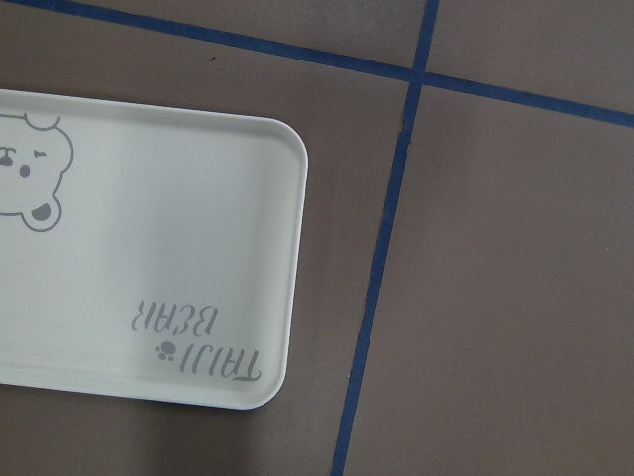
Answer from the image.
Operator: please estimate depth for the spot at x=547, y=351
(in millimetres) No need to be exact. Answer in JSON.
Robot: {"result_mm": 369}
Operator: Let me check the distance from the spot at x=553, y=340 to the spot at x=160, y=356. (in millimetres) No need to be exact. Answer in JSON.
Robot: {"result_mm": 314}
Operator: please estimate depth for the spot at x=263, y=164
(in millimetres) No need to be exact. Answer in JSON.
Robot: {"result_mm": 358}
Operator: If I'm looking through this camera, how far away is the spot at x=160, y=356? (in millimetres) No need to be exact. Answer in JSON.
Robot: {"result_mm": 362}
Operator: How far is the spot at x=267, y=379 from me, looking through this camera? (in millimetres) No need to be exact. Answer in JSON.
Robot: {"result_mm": 363}
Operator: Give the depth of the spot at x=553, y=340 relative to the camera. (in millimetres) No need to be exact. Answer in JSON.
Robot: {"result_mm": 369}
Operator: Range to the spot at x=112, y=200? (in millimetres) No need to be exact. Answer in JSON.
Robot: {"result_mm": 358}
